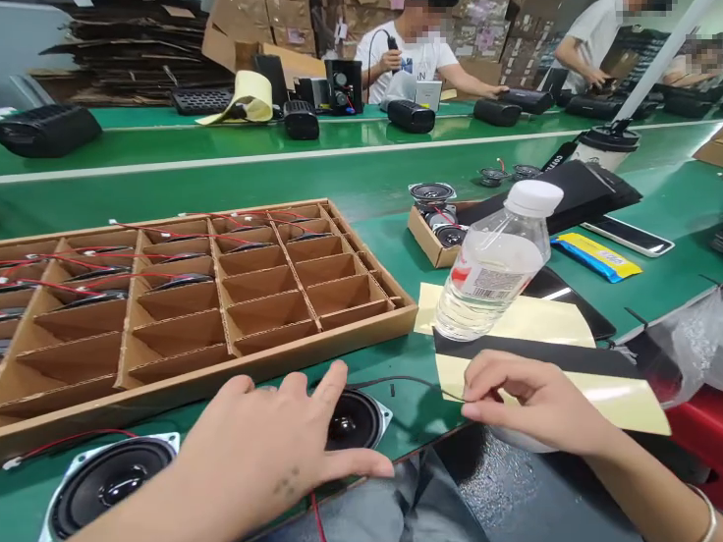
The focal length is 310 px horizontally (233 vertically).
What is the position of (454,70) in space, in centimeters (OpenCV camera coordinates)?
(48.1, -137.0, 147.0)

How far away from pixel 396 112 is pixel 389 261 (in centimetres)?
98.3

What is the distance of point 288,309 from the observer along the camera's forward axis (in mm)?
333

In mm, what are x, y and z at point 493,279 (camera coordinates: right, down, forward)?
(104, 9, 230)

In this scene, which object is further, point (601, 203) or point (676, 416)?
point (676, 416)

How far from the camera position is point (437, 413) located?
0.273 meters

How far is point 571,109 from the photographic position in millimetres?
1479

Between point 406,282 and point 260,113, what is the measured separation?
3.418 ft

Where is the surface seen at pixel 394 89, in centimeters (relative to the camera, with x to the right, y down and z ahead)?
(14.2, -103.5, 125.7)

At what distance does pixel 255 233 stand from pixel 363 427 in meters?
0.304

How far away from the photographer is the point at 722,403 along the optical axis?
524 millimetres

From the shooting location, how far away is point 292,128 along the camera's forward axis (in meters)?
0.893

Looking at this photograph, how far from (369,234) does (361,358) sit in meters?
0.264

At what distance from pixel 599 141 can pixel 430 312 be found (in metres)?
0.477

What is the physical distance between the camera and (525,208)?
0.627ft

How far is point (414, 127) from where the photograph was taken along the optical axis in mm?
1005

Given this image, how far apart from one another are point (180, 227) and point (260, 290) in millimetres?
155

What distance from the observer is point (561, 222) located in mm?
363

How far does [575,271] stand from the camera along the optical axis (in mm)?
446
